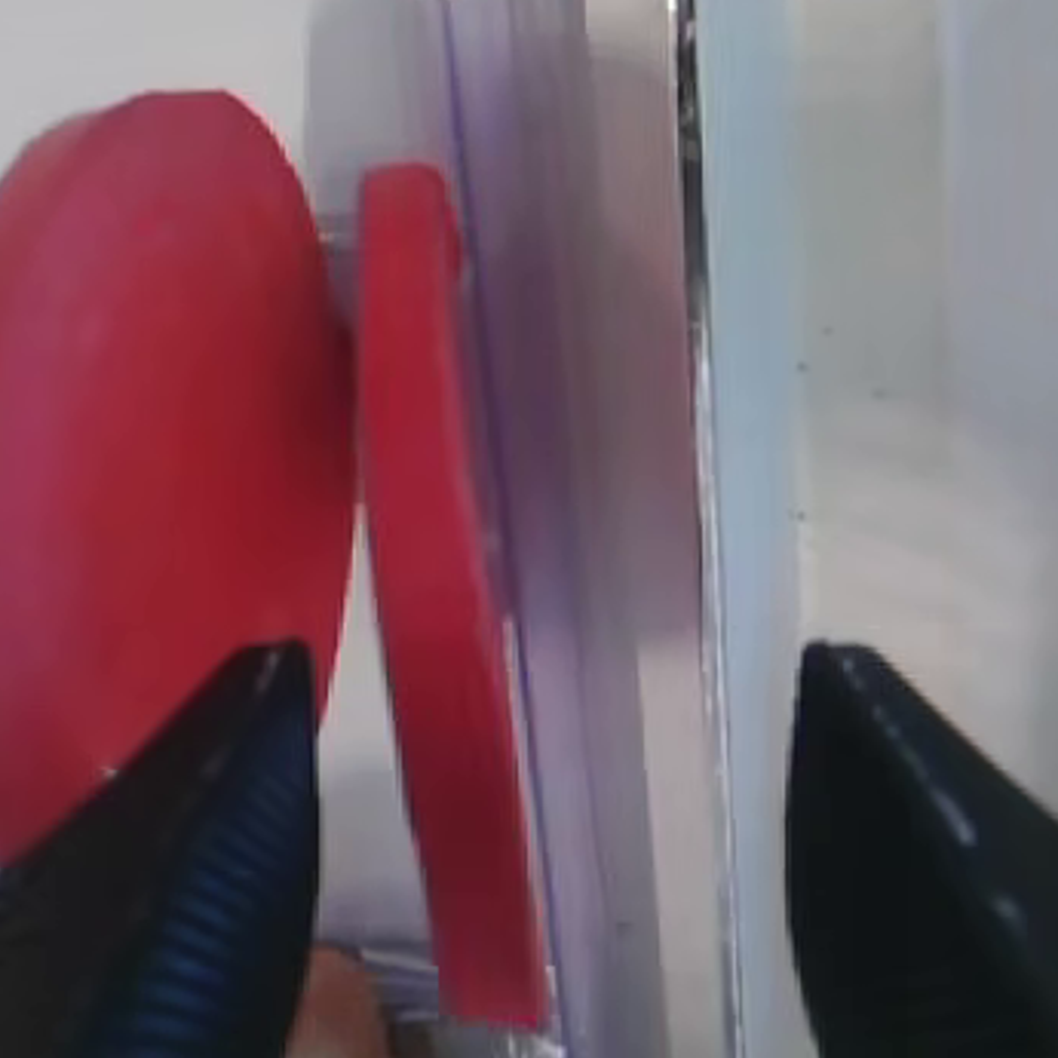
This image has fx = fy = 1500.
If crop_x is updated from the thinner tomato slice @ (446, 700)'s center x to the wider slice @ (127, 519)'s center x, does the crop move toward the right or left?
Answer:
left
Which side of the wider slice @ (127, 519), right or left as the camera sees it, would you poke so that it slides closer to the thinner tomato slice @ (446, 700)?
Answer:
left
